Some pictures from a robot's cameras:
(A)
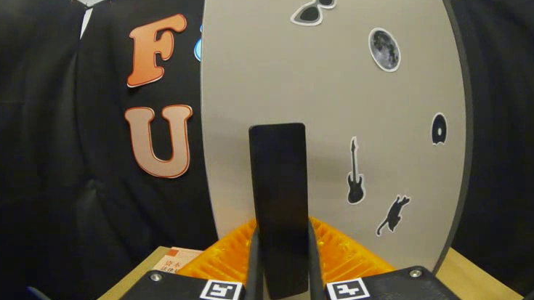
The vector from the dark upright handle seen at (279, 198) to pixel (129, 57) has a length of 917 mm.
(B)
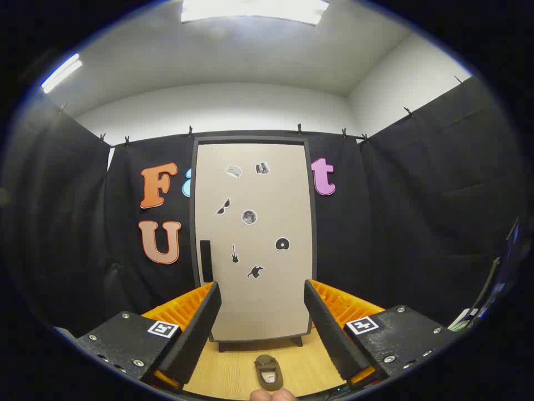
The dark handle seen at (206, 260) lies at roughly 456 mm from the camera.
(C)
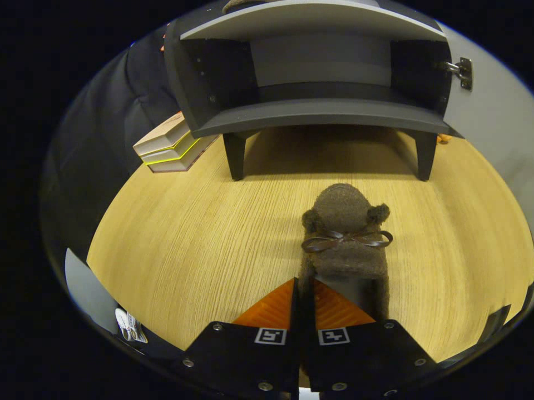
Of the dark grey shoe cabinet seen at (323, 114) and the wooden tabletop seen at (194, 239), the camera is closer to the dark grey shoe cabinet.
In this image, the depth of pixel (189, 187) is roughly 324 mm.
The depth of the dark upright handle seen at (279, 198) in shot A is 141 mm.
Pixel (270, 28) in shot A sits 154 mm from the camera.
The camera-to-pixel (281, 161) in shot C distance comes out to 295 mm.
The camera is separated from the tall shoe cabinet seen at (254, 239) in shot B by 506 mm.
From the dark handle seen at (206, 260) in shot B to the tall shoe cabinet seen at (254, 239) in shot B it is 154 mm.
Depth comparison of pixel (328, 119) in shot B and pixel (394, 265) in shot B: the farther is pixel (328, 119) in shot B.
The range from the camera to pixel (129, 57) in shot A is 743 mm.
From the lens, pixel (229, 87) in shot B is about 1553 mm away.
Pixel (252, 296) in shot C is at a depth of 168 mm.
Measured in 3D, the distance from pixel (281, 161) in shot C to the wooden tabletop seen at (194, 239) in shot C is 192 mm.
